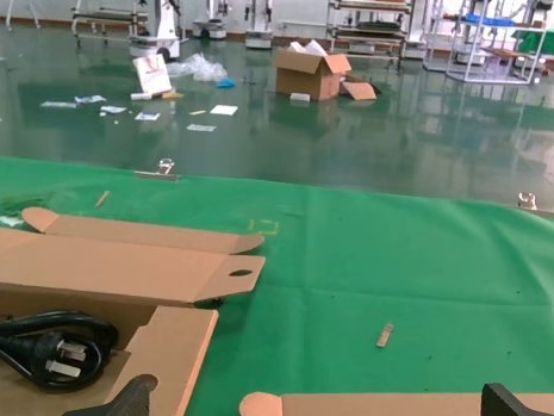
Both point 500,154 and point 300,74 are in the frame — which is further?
point 300,74

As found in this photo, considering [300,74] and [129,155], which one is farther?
[300,74]

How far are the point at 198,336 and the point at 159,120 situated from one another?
3221 millimetres

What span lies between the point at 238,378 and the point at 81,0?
6273 millimetres

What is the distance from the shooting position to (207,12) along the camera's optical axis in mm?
5654

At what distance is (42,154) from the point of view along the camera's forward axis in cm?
276.3

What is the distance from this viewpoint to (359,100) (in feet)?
13.508

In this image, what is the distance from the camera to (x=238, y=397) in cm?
37.6

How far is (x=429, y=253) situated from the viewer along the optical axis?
1.941 feet

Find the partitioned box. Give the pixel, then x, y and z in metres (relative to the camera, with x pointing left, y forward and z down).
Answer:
[161, 362], at (0.082, 0.337, 0.110)

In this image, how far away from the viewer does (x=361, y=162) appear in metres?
2.932

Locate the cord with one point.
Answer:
[17, 340]

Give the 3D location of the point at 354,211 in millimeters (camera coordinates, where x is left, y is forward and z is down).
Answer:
(-114, 685, 5)

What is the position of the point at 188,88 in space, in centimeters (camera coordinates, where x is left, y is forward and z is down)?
(78.1, 413.5, -105.9)

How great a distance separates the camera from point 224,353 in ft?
1.375

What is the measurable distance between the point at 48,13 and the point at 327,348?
665.2 cm

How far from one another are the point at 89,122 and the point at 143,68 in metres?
0.813

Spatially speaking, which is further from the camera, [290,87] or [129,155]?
[290,87]

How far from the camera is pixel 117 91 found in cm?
397.1
